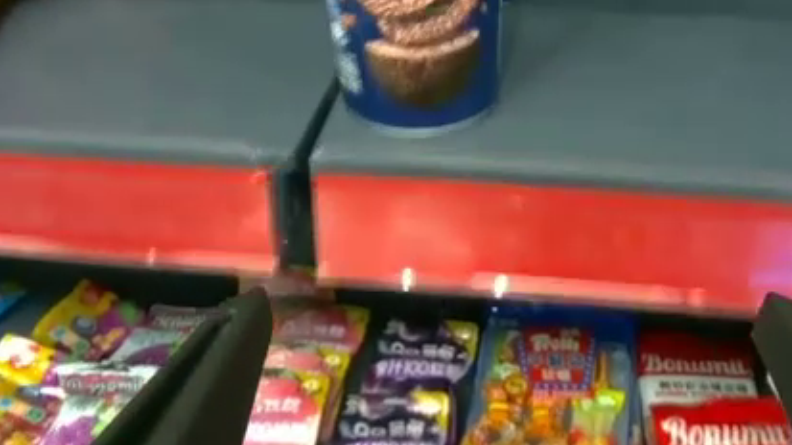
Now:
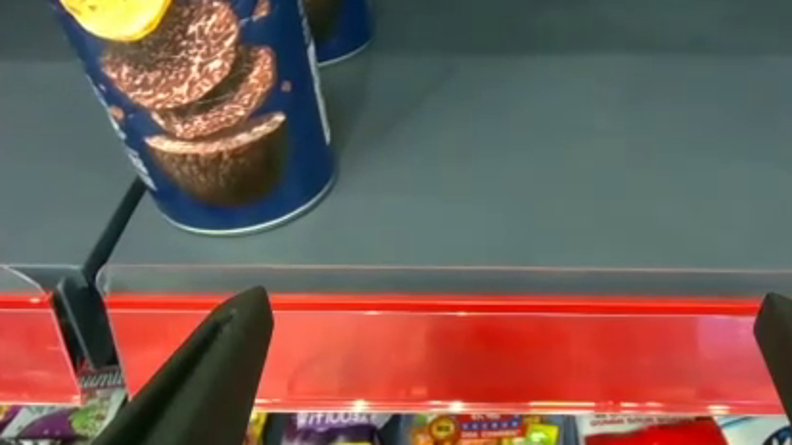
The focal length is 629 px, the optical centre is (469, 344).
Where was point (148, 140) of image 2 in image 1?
[368, 44]
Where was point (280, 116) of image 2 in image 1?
[476, 32]
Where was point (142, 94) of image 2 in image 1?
[376, 2]
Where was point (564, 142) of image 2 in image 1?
[697, 83]
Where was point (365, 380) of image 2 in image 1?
[524, 263]
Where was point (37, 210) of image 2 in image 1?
[248, 109]
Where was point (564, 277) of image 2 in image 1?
[706, 182]
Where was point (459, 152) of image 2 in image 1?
[605, 85]
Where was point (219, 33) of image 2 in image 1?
out of view
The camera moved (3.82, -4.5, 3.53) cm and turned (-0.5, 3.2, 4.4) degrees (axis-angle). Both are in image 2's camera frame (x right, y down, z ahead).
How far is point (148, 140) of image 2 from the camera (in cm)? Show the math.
Match in image 1: (368, 44)
Lens distortion: small
Corrected for the turn = (368, 44) rotated by (0.5, -3.2, -4.4) degrees = (308, 44)
Parallax in x = 308 - 148 = 160 px
Pixels from centre = 308 - 469 = -161 px
Depth = (focal length * move right - pixels from centre * move ahead) / parallax = (629 * 3.82 - (-161) * 3.53) / 160 = (2402.78 - (-568.33)) / 160 = 2971.11 / 160 = 18.6 cm
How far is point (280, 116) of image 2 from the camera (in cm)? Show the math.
Match in image 1: (476, 32)
Lens distortion: small
Corrected for the turn = (476, 32) rotated by (0.5, -3.2, -4.4) degrees = (416, 26)
Parallax in x = 416 - 280 = 136 px
Pixels from centre = 416 - 469 = -53 px
Depth = (focal length * move right - pixels from centre * move ahead) / parallax = (629 * 3.82 - (-53) * 3.53) / 136 = (2402.78 - (-187.09)) / 136 = 2589.87 / 136 = 19.0 cm
